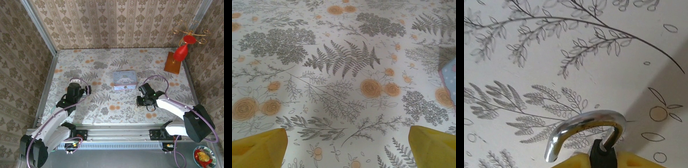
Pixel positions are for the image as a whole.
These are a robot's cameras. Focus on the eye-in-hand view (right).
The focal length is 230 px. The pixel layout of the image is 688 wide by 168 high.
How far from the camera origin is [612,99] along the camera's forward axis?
116 millimetres

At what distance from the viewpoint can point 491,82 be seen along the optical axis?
14.1 cm

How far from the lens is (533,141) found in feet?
0.446

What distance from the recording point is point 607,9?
0.363 ft

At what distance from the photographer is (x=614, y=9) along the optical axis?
0.359ft

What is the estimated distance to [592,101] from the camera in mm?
120

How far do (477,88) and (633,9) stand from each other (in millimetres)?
104

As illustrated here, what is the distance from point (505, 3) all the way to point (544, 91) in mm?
55

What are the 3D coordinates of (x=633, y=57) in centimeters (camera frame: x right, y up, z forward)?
(2.8, 1.3, 10.9)

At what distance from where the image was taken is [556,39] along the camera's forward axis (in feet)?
0.402

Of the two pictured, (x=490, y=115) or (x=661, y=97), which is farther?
(x=490, y=115)

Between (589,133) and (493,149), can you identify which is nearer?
(589,133)

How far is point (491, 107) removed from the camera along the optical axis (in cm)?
14.4

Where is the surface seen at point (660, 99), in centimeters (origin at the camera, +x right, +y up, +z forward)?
(4.1, -0.8, 10.7)

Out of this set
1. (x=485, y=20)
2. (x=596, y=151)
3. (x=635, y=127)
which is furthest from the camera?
(x=485, y=20)

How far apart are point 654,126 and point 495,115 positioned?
0.094m

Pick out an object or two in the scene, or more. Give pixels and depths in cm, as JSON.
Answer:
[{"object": "padlock", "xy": [587, 121], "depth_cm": 8.6}]

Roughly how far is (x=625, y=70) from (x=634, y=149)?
0.136ft
